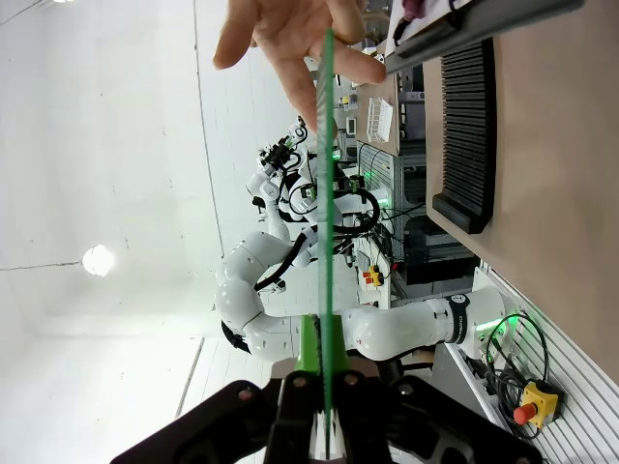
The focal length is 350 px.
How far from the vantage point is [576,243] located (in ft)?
1.168

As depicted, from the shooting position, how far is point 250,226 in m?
5.140

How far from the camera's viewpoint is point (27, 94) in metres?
3.679

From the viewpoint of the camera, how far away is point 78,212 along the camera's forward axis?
4537mm

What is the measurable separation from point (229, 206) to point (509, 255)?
4.724m

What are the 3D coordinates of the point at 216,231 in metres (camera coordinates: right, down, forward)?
(-1.417, -0.115, 5.068)

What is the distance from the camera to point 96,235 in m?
4.720

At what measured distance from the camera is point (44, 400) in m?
2.794

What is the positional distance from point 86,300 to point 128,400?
2489mm

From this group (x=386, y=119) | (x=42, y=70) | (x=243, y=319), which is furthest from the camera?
(x=42, y=70)

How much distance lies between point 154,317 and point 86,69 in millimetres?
3720

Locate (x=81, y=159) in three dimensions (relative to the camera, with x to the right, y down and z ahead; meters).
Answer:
(-3.387, -1.171, 4.272)

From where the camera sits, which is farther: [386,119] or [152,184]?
[152,184]

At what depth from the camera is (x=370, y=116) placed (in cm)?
186.3

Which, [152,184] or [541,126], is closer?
[541,126]

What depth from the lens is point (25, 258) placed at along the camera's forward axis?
4442 millimetres

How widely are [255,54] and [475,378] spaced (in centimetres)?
456.1
